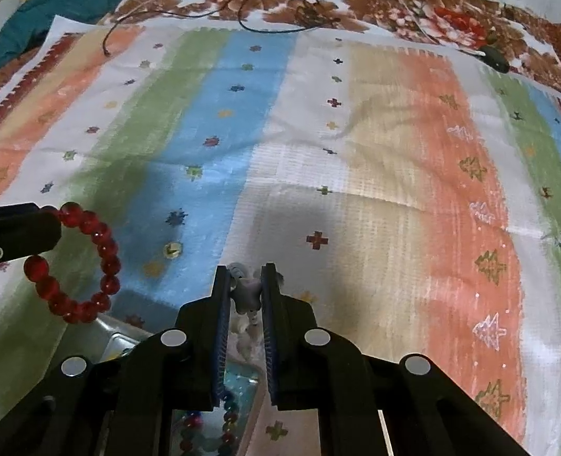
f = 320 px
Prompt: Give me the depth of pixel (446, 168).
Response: 35.6 cm.

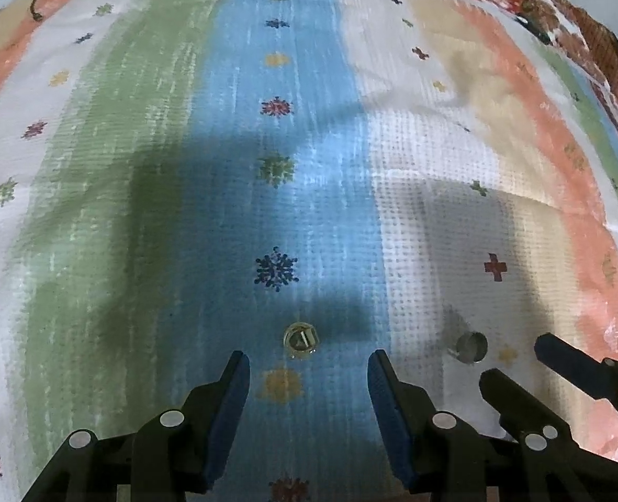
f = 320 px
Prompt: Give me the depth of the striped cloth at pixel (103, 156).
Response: 16.9 cm.

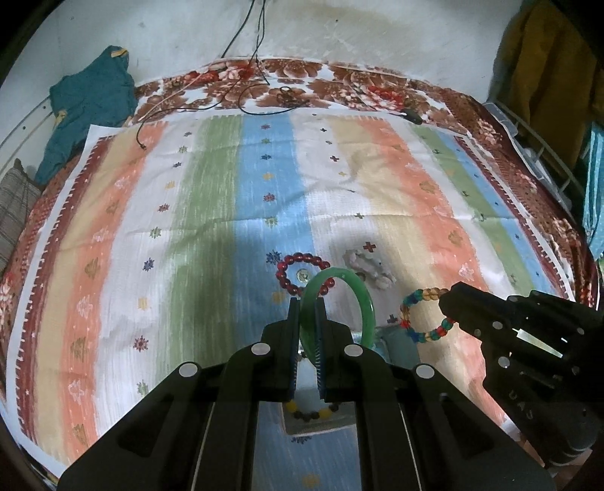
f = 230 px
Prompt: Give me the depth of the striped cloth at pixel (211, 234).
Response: 32.7 cm.

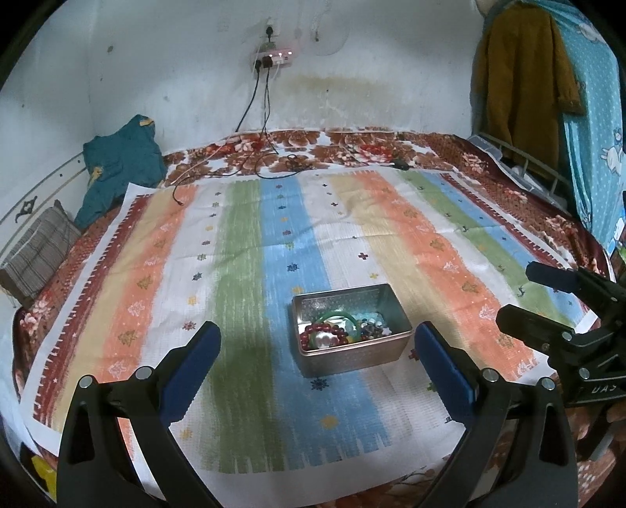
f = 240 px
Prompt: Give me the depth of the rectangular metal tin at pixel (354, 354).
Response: 27.2 cm.

